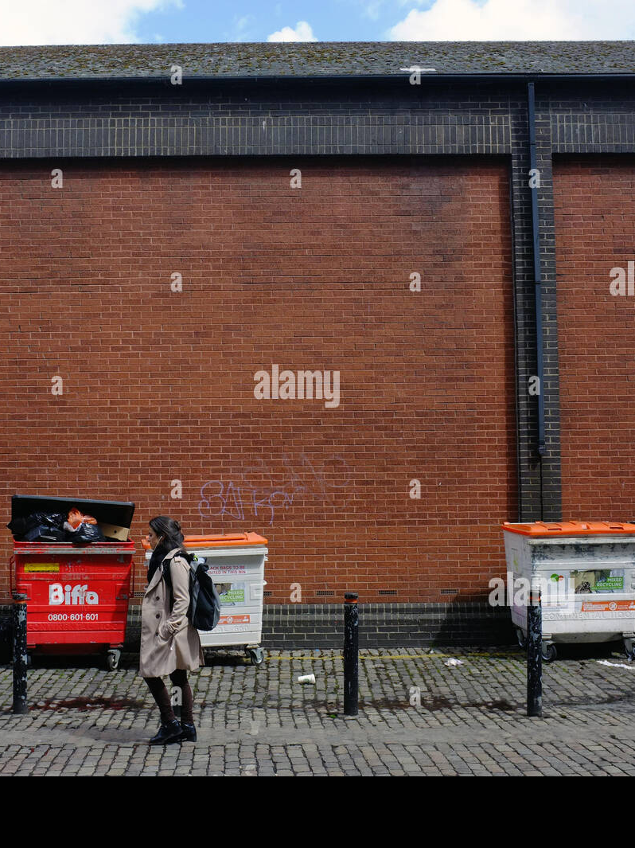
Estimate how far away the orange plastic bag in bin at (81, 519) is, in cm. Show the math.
Opposite edges: (63, 524), (97, 524)
True span ≈ 34.7 cm
Span in the image = 97 - 63 = 34 px
Focal length ≈ 840 px
Distance = focal length * true span / span in the image = 840 * 34.7 / 34 = 857.3 cm
